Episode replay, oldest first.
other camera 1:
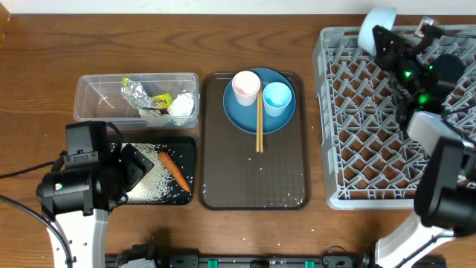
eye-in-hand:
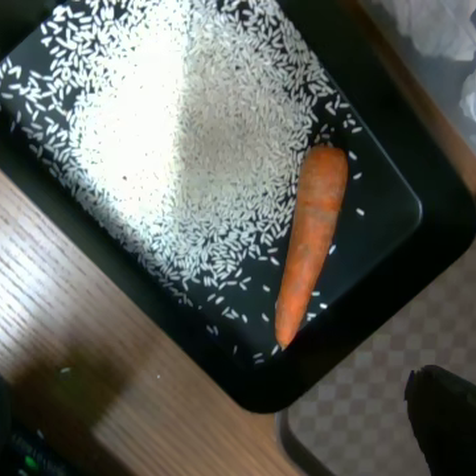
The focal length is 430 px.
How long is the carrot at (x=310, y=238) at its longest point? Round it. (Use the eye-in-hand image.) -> 12 cm
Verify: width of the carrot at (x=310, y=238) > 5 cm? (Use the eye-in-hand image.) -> No
